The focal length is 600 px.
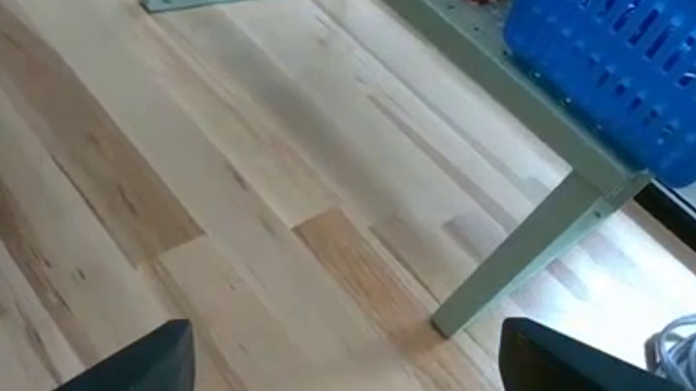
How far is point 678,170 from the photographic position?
212 millimetres

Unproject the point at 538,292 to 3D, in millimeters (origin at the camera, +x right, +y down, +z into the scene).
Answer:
(116, 60, 371)

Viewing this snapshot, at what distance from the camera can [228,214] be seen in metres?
0.321

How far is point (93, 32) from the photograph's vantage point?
38.2 centimetres

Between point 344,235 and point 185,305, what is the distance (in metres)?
0.105

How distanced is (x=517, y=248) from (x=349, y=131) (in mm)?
174

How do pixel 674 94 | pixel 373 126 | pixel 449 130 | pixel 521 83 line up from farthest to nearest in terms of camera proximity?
pixel 449 130 > pixel 373 126 > pixel 521 83 > pixel 674 94

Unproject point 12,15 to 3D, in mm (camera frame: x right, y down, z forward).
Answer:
(-211, -113, 365)

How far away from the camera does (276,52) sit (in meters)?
0.441

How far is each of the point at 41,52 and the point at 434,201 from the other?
262 millimetres

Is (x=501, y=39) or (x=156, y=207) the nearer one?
(x=501, y=39)

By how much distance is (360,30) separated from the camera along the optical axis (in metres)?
0.506

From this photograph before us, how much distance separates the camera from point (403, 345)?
12.08 inches

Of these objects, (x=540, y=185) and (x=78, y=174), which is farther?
(x=540, y=185)

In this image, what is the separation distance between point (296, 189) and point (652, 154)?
0.195 meters

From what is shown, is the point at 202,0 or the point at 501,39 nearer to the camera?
the point at 501,39

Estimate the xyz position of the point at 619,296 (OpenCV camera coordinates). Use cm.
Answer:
(17.6, 6.6, 39.7)

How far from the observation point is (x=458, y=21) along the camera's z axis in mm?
258

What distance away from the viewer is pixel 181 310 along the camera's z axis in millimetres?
272

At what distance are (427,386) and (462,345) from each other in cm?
3.7

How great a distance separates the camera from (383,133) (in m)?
0.422

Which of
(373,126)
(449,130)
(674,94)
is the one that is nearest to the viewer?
(674,94)

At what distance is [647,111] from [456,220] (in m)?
0.185
